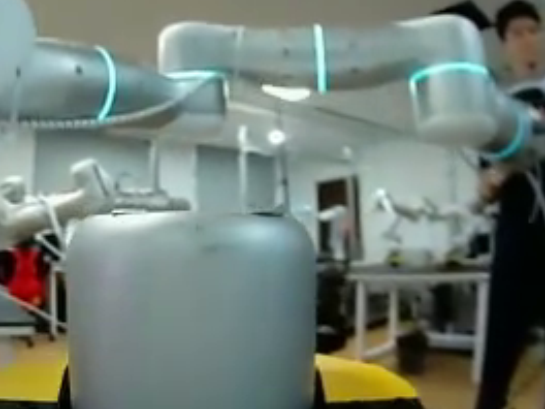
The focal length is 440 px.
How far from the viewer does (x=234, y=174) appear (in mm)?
5462

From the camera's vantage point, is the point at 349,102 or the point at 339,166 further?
the point at 339,166

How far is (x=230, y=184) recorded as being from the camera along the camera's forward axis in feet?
17.841

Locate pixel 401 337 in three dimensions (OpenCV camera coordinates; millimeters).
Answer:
(1011, 1019, 3163)

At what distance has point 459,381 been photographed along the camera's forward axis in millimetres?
2573

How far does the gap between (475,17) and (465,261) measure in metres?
1.931

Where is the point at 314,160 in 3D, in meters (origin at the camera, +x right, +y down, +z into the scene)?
(0.553, -0.565, 5.633)

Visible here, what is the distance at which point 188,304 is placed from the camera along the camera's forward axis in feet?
0.231

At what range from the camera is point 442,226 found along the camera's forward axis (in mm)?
3906

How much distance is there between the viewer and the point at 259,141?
17.011ft

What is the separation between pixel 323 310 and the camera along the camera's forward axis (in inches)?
106.49

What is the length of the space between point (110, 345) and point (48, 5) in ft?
10.511

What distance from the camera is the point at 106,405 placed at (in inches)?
2.77

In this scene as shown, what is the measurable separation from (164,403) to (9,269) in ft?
14.567

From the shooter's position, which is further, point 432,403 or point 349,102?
point 349,102

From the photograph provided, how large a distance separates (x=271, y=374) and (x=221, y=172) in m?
5.400

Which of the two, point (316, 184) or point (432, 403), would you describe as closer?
point (432, 403)

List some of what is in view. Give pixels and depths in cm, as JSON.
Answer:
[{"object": "probe", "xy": [190, 343], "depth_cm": 7.0}]
